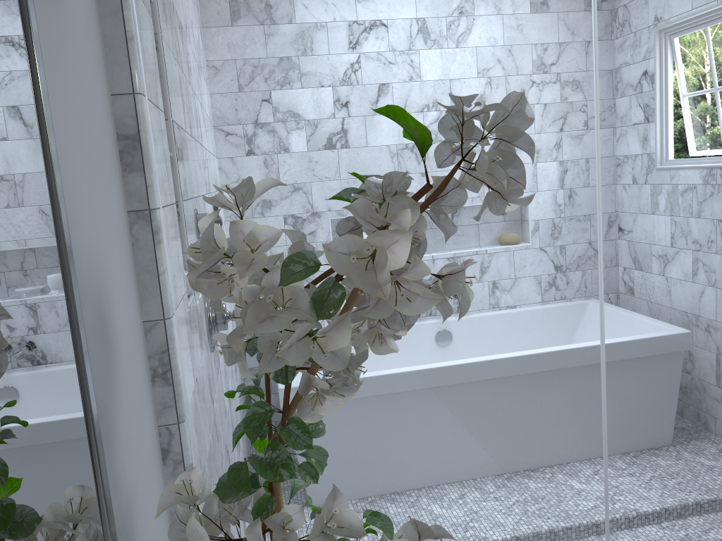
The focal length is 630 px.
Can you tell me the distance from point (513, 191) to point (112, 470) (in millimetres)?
494

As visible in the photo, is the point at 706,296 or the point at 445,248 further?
the point at 445,248

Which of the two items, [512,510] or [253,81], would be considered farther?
[253,81]

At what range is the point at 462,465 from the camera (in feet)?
12.7

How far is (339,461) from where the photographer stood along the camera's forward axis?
4140 millimetres

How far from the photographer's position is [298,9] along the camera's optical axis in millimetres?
5789

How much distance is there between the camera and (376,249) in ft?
1.67

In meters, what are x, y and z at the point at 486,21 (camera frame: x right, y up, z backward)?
(1.11, 2.21, -5.54)

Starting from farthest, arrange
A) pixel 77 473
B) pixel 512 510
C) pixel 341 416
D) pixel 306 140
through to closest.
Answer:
pixel 306 140 > pixel 341 416 > pixel 512 510 > pixel 77 473

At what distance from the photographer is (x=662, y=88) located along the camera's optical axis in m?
4.86

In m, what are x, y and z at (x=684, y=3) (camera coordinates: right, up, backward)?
(2.49, 2.05, -4.81)

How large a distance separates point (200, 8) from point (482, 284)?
367 centimetres

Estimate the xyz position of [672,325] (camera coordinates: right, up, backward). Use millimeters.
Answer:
(2007, -351, -4021)

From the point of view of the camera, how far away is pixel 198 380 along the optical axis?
3.71 m

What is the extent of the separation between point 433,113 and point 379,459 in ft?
9.86

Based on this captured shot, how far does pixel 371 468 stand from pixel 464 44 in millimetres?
3703

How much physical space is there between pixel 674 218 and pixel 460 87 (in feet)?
6.87

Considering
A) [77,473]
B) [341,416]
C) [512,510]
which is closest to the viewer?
[77,473]

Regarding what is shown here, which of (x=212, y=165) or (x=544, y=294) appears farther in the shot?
(x=212, y=165)

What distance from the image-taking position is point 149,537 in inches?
31.6

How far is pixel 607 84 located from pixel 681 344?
2469 mm

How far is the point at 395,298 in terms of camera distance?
20.0 inches

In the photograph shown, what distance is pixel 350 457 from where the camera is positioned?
4127 mm
